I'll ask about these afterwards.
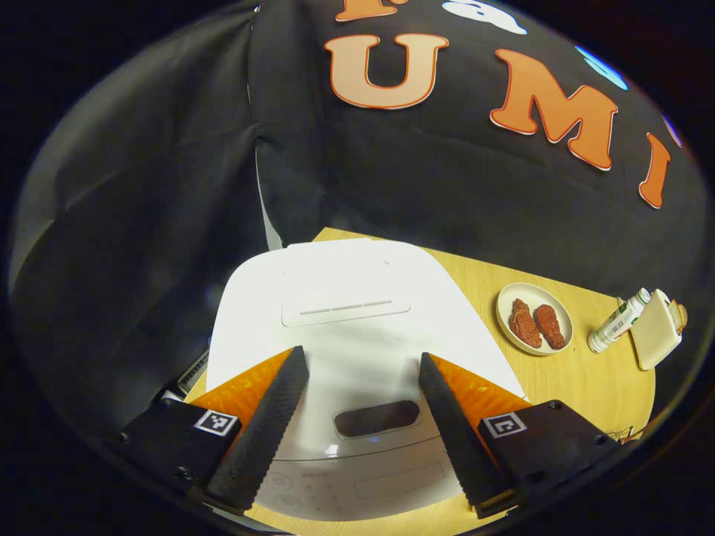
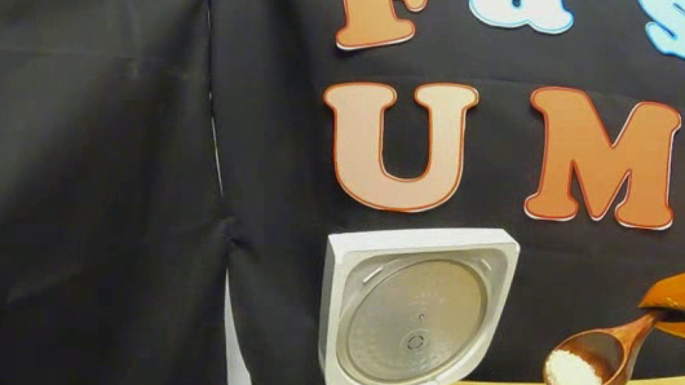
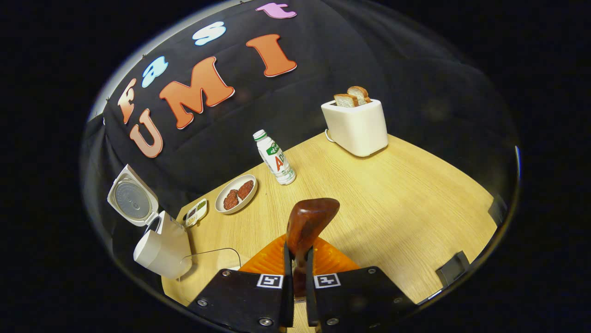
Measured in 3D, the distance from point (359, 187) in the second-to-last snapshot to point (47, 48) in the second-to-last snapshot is 28.0 inches.
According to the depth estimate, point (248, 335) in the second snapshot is 40.4 inches from the camera.
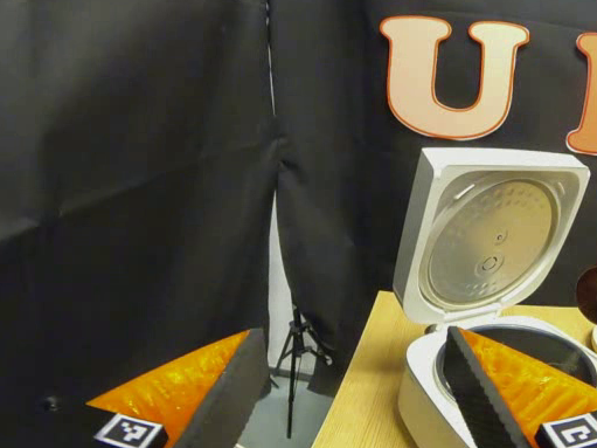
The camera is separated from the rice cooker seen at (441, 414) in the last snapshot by 12.4 inches.
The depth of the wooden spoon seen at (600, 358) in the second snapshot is 10.7 inches.
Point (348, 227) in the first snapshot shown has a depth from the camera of 31.5 inches.
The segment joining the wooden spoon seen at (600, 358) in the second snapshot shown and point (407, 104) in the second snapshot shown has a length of 27.9 inches.
